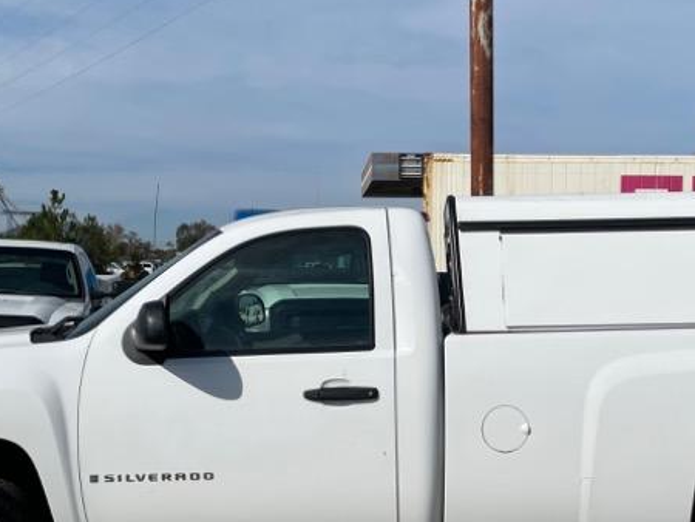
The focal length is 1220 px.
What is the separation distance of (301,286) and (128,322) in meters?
0.69

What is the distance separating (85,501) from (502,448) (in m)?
1.64

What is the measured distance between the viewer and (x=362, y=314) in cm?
487

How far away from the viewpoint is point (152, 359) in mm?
4786

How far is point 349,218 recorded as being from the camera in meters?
5.03

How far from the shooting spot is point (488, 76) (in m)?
11.2

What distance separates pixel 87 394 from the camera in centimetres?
484

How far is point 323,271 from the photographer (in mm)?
4969

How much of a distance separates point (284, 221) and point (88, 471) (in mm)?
1260

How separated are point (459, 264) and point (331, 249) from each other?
0.54 metres

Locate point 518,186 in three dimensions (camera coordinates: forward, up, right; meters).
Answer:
(25.17, 1.54, 3.53)

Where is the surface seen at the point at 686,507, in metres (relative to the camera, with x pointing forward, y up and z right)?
(4.69, -0.98, 1.35)

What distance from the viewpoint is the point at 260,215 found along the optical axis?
5.20 metres

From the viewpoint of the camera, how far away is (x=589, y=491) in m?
4.68

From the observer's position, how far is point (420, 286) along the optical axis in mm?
4849

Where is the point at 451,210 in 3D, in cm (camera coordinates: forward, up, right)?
(495, 20, 42)
